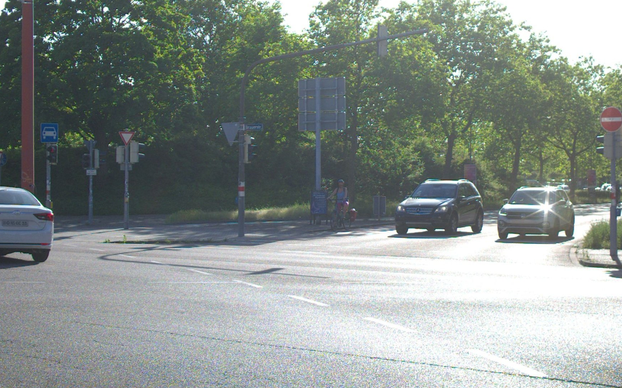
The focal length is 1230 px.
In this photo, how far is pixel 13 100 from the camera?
5490 centimetres

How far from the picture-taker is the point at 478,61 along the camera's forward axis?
70.4 m

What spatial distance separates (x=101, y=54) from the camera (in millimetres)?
56103

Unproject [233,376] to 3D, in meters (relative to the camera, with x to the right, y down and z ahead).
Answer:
(-0.57, 1.35, 9.10)

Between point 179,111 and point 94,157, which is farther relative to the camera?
point 94,157

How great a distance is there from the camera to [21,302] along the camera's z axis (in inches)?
558

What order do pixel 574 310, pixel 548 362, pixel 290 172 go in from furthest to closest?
pixel 290 172, pixel 574 310, pixel 548 362

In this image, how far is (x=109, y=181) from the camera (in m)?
59.6

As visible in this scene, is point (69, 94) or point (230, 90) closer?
point (69, 94)

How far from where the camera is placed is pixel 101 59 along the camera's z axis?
193 feet

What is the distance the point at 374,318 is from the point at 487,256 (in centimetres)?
1368

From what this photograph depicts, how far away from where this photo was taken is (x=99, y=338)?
11.2m

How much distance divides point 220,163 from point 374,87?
9.59 meters

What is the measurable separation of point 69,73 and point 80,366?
4598 centimetres

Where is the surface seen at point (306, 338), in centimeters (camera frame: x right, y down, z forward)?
(-4, 130, 1110)

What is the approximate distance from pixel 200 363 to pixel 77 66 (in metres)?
45.8

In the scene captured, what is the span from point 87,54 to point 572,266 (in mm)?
38138

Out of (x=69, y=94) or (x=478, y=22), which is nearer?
(x=69, y=94)

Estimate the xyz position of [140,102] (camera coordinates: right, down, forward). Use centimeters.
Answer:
(-757, -406, 5478)

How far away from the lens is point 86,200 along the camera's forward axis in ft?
187

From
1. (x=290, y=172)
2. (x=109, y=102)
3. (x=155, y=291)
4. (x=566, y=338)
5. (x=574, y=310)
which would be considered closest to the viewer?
(x=566, y=338)

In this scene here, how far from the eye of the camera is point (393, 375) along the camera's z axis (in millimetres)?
8998

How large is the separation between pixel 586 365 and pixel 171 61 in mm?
46636
